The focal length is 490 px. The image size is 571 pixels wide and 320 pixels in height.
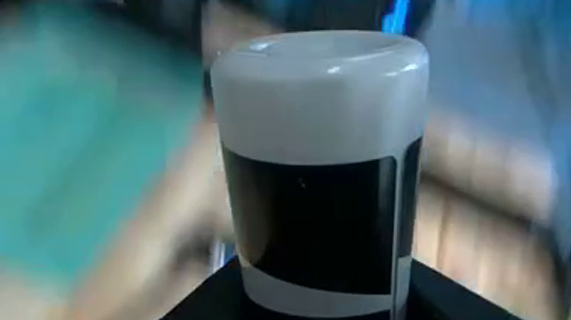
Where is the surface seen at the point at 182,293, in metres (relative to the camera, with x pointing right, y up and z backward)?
(-0.089, -0.115, -0.417)

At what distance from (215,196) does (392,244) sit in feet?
1.447

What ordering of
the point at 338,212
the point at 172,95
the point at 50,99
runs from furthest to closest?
1. the point at 172,95
2. the point at 50,99
3. the point at 338,212

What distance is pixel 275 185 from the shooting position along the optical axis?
0.236ft

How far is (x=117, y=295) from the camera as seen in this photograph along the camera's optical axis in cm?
39.7

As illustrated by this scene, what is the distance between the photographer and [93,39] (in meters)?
0.620

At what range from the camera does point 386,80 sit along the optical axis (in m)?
0.067

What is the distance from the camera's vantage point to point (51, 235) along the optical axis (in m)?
0.414

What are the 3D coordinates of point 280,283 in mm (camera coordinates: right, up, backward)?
(-1, -20, -77)

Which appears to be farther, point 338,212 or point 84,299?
point 84,299

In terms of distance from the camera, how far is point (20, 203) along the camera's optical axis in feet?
1.393

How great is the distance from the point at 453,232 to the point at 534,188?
0.210 m

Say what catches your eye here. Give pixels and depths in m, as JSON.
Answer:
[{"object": "white-capped bottle", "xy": [319, 239], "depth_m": 0.073}]

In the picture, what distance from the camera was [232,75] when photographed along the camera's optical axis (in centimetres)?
7.1

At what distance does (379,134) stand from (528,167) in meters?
0.791

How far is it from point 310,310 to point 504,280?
0.567m

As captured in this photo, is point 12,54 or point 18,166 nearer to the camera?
point 18,166

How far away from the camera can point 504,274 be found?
577mm
